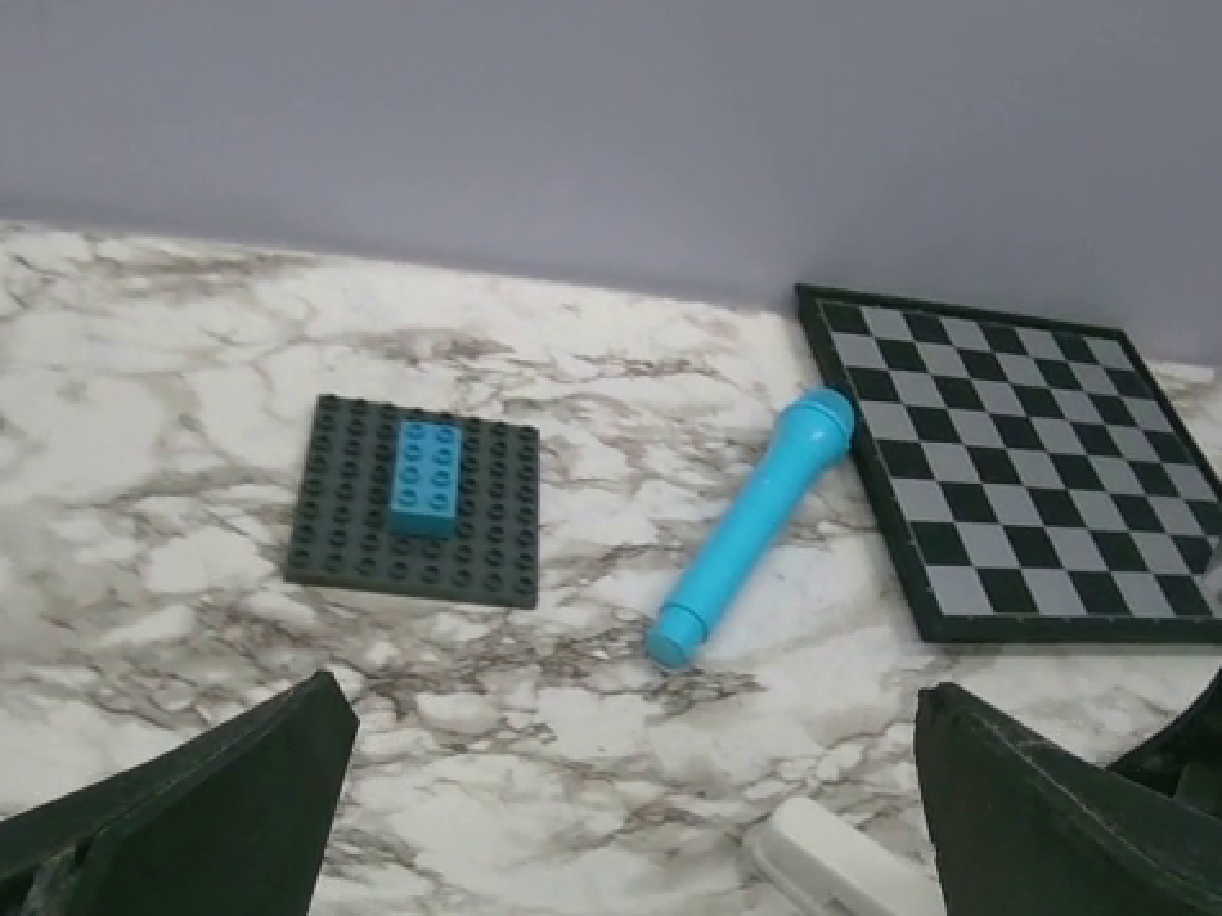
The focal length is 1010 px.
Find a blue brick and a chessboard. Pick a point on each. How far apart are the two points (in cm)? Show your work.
Blue brick: at (433, 448), depth ≈ 54.2 cm
Chessboard: at (1050, 503), depth ≈ 69.1 cm
Offset in the image plane ≈ 38.9 cm
Depth offset = 69.1 - 54.2 = 14.9 cm
Straight-line distance = sqrt(offset in the image plane^2 + depth offset^2) = sqrt(38.9^2 + 14.9^2) = 41.7 cm
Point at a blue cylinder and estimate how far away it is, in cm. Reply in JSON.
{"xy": [814, 425], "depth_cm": 62.9}
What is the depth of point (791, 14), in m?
0.595
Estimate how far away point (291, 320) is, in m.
0.614
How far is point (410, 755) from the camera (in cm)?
46.7
